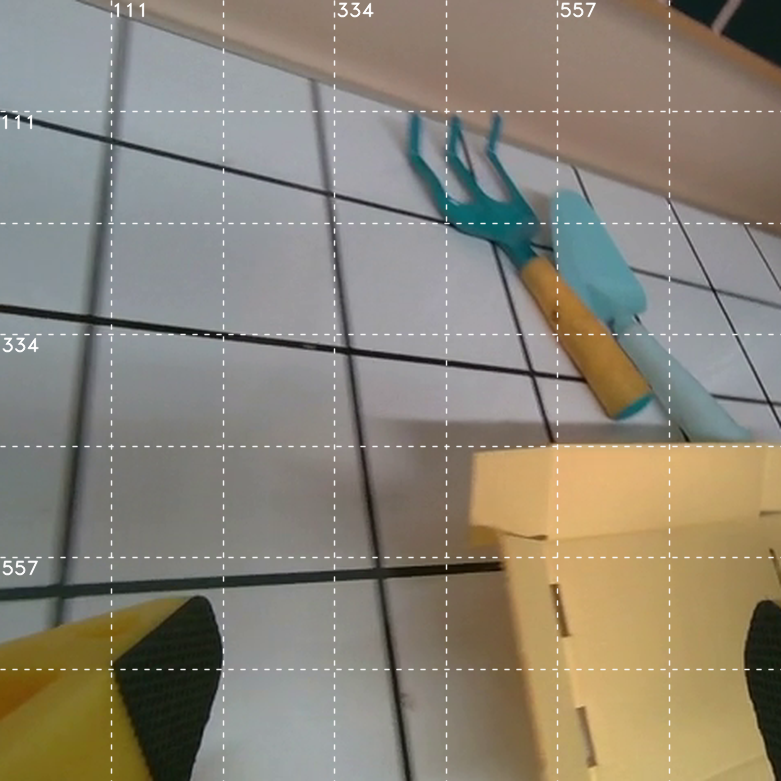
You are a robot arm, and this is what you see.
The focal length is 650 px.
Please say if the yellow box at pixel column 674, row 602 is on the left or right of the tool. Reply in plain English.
Pretty sure it's right.

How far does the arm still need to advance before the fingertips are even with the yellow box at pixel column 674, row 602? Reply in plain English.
14 centimetres from the fingertips.

